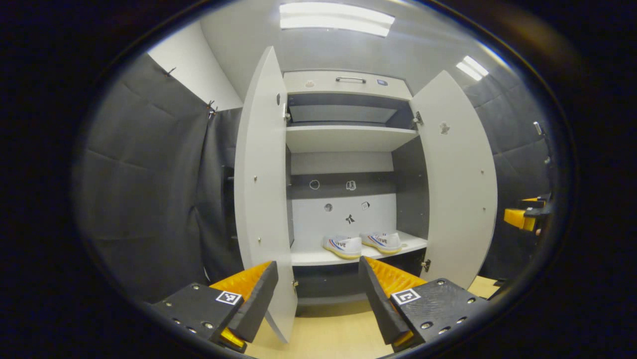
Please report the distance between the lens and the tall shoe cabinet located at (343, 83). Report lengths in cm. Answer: 50.2
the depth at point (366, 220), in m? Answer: 0.727
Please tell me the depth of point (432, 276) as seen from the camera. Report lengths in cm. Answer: 33.0
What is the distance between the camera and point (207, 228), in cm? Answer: 85.4
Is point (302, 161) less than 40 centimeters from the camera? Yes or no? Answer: No.
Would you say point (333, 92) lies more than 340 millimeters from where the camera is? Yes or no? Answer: Yes.
